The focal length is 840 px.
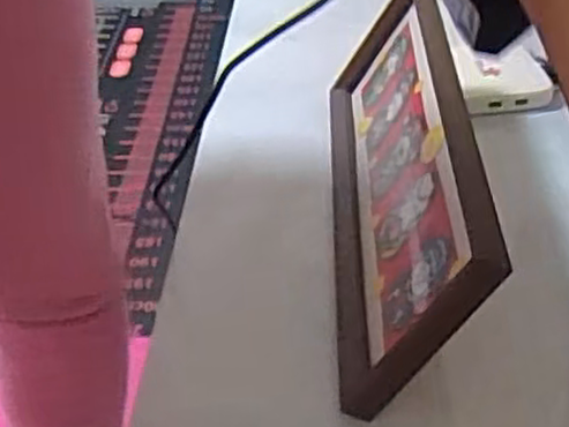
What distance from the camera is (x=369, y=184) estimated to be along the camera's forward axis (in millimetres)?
697

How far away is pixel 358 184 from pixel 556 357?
22.2cm

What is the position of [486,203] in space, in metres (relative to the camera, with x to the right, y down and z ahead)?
(0.124, -0.006, 0.502)

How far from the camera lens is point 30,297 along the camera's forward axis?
1.938ft

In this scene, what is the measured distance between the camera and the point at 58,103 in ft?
1.934

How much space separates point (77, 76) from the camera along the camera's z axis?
593 millimetres

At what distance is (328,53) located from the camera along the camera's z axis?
828 millimetres

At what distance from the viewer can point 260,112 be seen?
2.696 feet

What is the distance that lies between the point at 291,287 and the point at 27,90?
238mm

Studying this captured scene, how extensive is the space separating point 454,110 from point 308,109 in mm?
257

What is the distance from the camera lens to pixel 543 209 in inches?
27.96

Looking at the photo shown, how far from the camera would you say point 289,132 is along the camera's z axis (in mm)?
810

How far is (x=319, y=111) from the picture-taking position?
0.818 meters

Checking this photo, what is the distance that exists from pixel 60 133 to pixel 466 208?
280 millimetres

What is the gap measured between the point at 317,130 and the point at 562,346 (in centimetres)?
31.9

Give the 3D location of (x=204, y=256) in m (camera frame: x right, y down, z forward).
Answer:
(-0.062, 0.036, 0.689)

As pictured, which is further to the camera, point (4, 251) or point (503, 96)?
point (503, 96)

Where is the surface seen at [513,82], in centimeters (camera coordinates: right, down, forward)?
(23.2, -13.2, 83.5)

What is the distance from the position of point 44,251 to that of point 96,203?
0.174ft
